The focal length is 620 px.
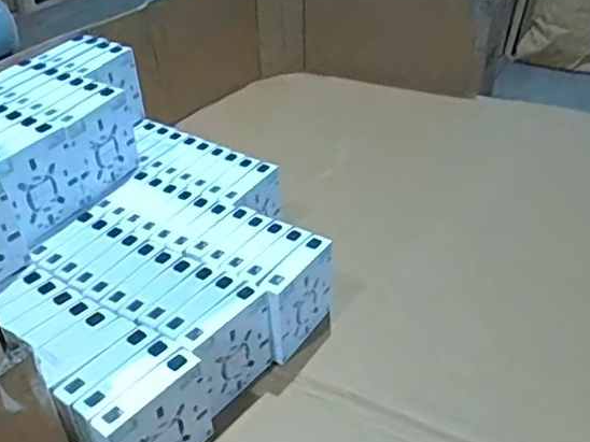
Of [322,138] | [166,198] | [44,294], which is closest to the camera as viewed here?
[44,294]

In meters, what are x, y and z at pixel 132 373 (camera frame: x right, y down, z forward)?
(-0.115, 0.108, 0.432)

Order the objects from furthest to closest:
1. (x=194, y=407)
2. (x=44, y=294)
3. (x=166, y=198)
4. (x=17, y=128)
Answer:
1. (x=166, y=198)
2. (x=17, y=128)
3. (x=44, y=294)
4. (x=194, y=407)

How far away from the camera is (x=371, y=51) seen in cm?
104.1

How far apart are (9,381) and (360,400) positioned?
0.928 ft

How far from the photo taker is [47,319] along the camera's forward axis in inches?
18.82

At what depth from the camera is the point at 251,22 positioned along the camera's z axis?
104.1cm

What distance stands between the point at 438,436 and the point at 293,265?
182 millimetres

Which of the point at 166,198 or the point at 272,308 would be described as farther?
the point at 166,198

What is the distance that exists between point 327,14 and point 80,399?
2.640ft

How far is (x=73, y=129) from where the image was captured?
22.58 inches

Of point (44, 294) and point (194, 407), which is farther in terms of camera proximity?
point (44, 294)

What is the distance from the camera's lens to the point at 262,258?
53.8 cm

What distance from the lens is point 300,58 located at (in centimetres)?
110.2

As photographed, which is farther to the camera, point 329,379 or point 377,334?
point 377,334

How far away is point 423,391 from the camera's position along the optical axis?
532 millimetres

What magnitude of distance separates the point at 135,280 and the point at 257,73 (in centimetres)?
64.9

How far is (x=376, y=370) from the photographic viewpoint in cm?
54.8

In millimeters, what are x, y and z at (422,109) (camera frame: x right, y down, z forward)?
(197, -173, 980)

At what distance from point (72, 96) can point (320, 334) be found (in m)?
0.334

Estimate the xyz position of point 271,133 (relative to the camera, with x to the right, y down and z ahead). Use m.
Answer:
(-0.036, -0.133, 0.959)

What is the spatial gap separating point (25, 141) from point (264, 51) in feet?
1.997

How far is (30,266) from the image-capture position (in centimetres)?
53.1
